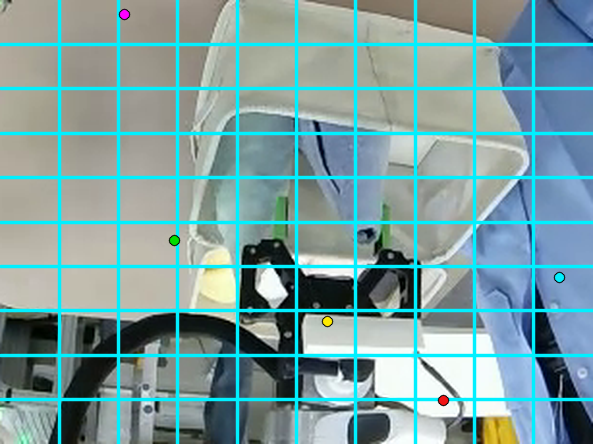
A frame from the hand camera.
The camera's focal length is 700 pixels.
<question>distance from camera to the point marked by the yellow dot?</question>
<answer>42.7 cm.</answer>
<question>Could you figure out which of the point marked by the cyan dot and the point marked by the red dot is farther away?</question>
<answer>The point marked by the red dot.</answer>
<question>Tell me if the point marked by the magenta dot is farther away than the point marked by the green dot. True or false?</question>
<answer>False.</answer>
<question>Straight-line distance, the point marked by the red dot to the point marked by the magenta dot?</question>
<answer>139.6 cm.</answer>
